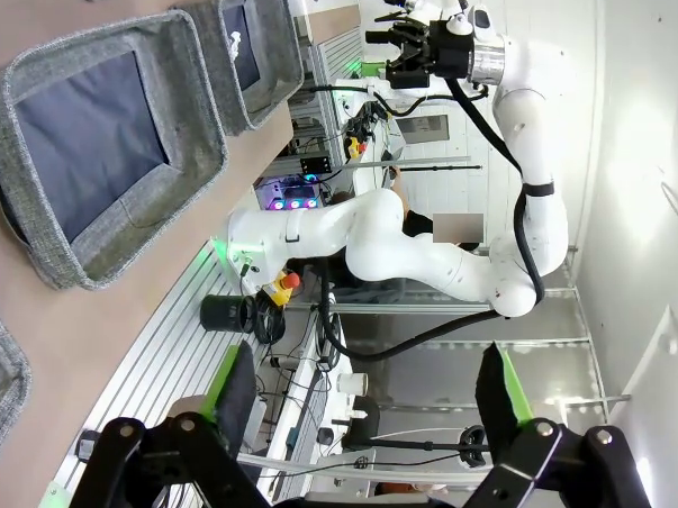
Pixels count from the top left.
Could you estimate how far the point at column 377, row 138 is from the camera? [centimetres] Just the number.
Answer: 225.9
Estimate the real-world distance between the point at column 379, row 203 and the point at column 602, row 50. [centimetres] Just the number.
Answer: 292.4
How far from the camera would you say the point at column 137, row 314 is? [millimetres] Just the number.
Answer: 467
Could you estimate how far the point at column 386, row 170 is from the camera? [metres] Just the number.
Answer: 2.528
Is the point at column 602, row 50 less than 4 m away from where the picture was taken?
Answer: Yes
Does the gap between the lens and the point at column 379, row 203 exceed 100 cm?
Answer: No
